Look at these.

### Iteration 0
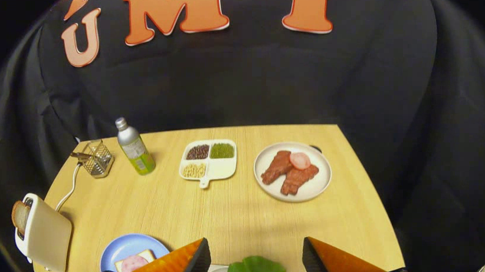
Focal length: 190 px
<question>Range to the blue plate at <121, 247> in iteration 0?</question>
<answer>Approximately 30 cm.</answer>

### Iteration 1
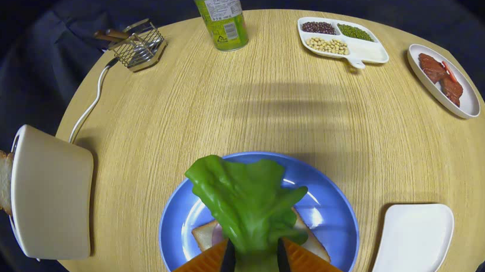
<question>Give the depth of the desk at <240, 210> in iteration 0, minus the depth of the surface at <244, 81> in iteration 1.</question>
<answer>12 cm.</answer>

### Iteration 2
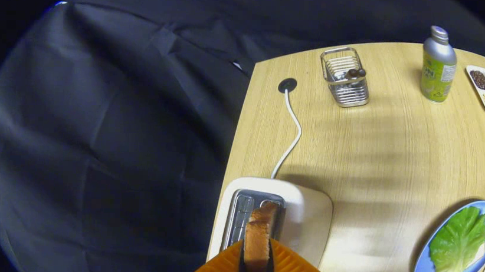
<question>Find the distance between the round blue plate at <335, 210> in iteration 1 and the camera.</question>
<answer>Approximately 16 cm.</answer>
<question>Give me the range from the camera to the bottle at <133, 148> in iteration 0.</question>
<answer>Approximately 45 cm.</answer>
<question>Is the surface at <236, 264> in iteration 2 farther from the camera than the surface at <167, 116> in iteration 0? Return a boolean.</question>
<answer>False</answer>
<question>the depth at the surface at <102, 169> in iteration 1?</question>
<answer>Approximately 27 cm.</answer>
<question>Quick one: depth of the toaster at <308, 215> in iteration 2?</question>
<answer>Approximately 19 cm.</answer>
